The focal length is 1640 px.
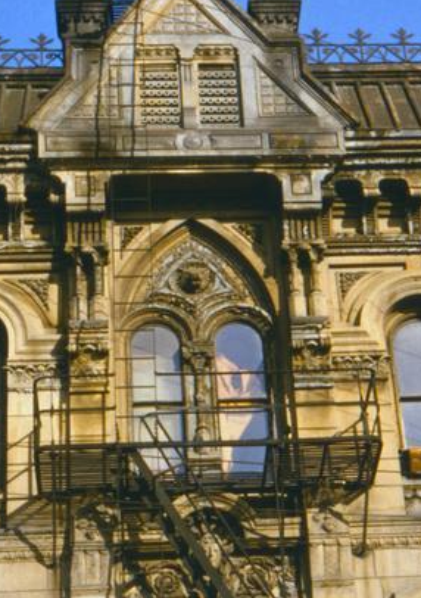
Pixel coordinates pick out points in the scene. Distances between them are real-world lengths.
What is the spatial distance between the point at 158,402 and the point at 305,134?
3993 mm

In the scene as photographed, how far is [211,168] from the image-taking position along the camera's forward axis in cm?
2093

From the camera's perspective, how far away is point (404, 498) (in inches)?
771

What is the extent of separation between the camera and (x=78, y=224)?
814 inches

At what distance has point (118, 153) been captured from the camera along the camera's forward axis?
2087 centimetres

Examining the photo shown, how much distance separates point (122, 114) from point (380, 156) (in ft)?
11.2

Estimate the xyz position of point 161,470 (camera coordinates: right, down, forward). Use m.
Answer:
(-0.59, 2.05, 19.49)

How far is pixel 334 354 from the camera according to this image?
66.8ft

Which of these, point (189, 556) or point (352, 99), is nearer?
point (189, 556)

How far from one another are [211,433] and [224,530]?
4.51 feet

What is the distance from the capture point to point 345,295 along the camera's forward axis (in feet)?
68.8

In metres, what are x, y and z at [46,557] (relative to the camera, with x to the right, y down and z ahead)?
(-1.89, 2.98, 18.82)

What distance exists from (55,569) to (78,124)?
585cm

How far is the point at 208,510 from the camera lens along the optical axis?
19.1 m

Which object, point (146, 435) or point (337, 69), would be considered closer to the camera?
point (146, 435)

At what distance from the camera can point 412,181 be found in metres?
21.4

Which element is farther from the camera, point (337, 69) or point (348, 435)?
point (337, 69)

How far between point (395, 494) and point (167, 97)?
20.0ft

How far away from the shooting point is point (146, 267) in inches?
822

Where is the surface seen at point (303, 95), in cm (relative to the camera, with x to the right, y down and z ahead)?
(123, -267, 2156)

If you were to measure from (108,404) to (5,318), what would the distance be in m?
1.87
